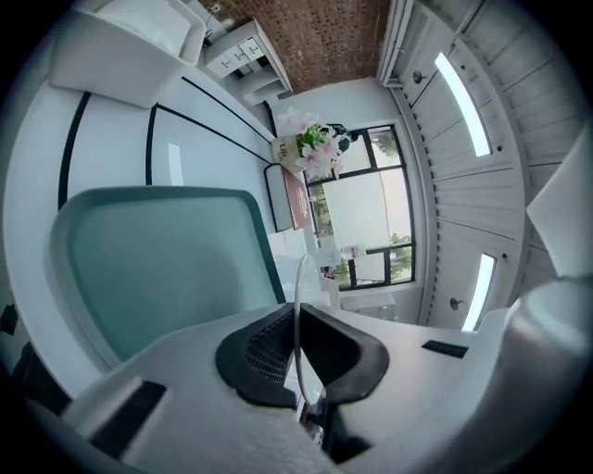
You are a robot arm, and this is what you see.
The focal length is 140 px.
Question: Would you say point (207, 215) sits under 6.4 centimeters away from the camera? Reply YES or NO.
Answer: NO

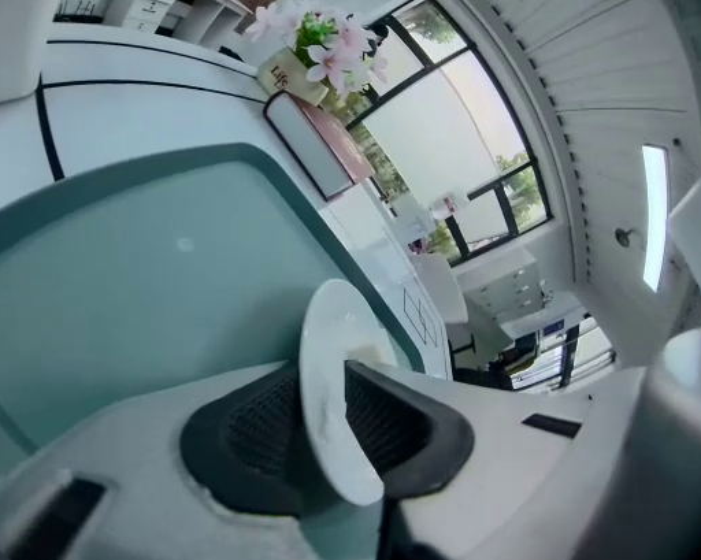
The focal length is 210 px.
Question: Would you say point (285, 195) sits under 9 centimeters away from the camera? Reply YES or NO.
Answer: NO

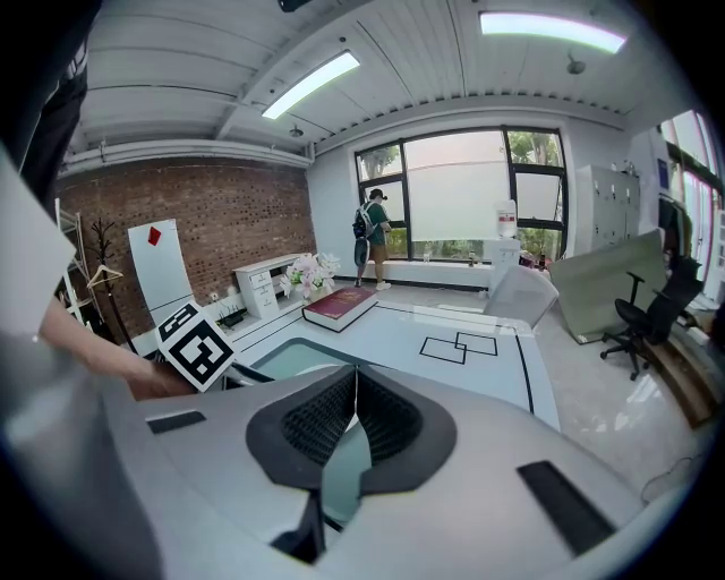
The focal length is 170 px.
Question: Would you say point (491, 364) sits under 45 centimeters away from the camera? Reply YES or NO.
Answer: YES

